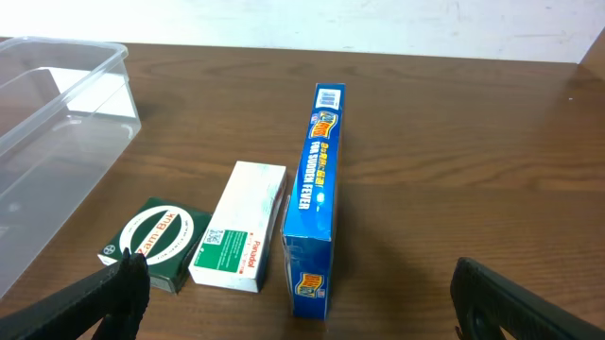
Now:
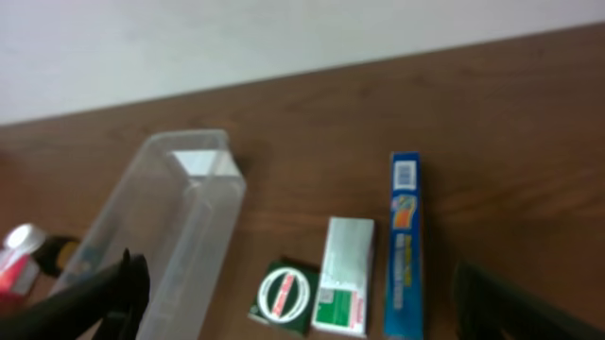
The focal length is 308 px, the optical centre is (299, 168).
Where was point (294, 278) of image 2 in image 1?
[175, 217]
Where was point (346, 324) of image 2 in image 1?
[234, 269]
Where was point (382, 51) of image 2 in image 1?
[318, 42]
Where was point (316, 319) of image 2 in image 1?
[195, 264]
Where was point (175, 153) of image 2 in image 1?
[52, 71]
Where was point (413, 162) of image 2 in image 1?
[338, 91]
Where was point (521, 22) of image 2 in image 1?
[439, 43]
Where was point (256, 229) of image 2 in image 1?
[142, 172]
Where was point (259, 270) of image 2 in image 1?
[132, 211]
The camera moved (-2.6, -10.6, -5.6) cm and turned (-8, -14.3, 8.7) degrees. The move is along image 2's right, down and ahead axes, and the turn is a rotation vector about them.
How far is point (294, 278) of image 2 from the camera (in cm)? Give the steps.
Same point in image 1: (175, 217)
Lens distortion: small
Without the rotation = (175, 217) rotated by (8, 14.3, -8.7) degrees = (264, 183)
Shift in y = 183 - 278 = -95 px
Pixels from centre = 183 - 168 = 15 px
Depth = (focal length × move down - pixels from centre × move ahead) / shift = (308 × (-10.6) - 15 × (-5.6)) / (-95) = (-3264.8 - (-84)) / (-95) = -3180.8 / (-95) = 33.5 cm
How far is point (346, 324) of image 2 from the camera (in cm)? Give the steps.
Same point in image 1: (234, 269)
Lens distortion: small
Without the rotation = (234, 269) rotated by (8, 14.3, -8.7) degrees = (325, 224)
Shift in y = 224 - 324 = -100 px
Pixels from centre = 224 - 168 = 56 px
Depth = (focal length × move down - pixels from centre × move ahead) / shift = (308 × (-10.6) - 56 × (-5.6)) / (-100) = (-3264.8 - (-313.6)) / (-100) = -2951.2 / (-100) = 29.5 cm
